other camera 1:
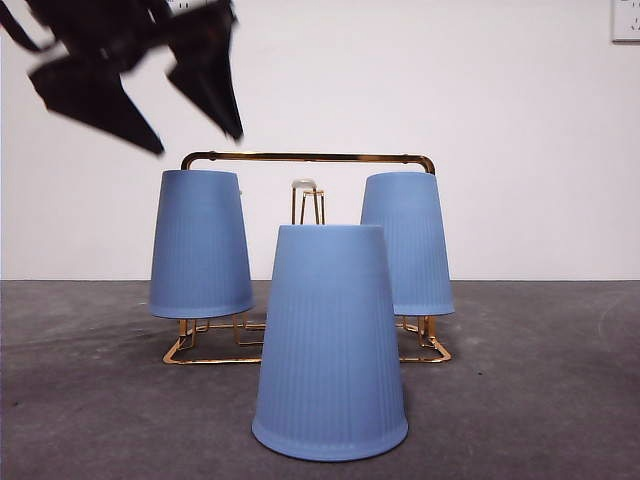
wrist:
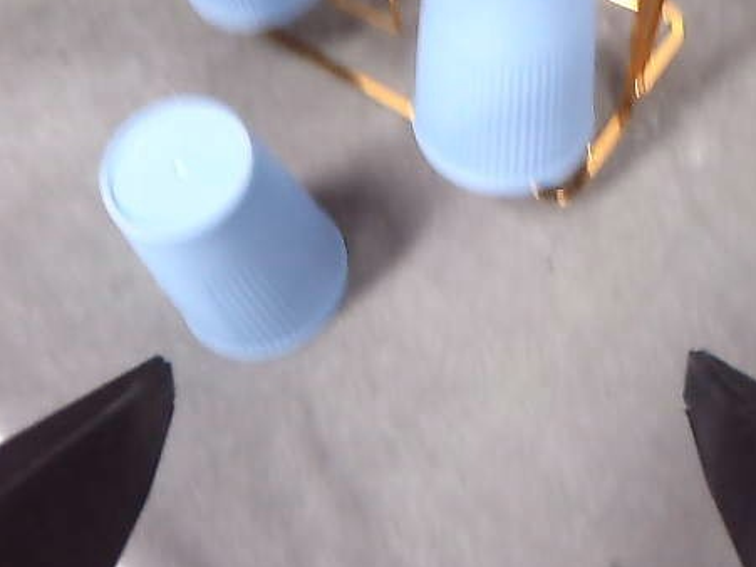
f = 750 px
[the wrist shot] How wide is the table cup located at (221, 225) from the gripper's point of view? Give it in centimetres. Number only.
6.5
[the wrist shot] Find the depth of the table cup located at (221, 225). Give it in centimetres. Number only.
26.8
